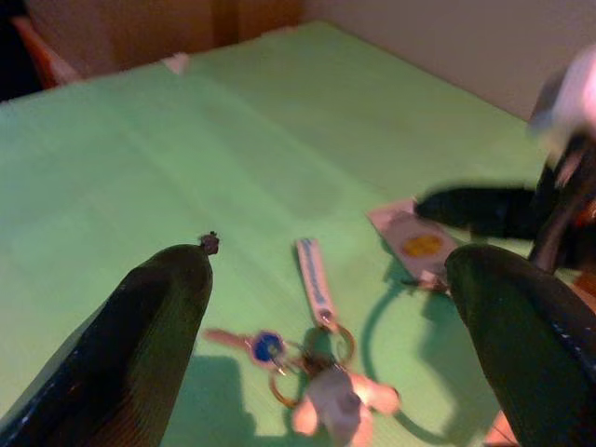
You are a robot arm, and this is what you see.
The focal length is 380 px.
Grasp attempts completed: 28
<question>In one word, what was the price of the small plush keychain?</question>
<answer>Unknown.</answer>
<question>Estimate depth: the point at (414, 244). A rough figure will do.</question>
<answer>Roughly 303 mm.</answer>
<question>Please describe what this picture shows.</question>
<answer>A pair of dark gripper fingers is positioned above a green surface on which lie a plush keychain with metal rings and a small flat item bearing a yellow patch.</answer>
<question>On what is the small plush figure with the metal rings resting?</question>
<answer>On a green surface.</answer>
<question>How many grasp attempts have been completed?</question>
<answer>28 grasp attempts.</answer>
<question>how far away is point (560, 283) from the camera in this shot
A rough figure will do.</question>
<answer>Roughly 73 mm.</answer>
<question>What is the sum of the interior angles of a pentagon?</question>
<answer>The interior angles of a pentagon sum to 540 degrees.</answer>
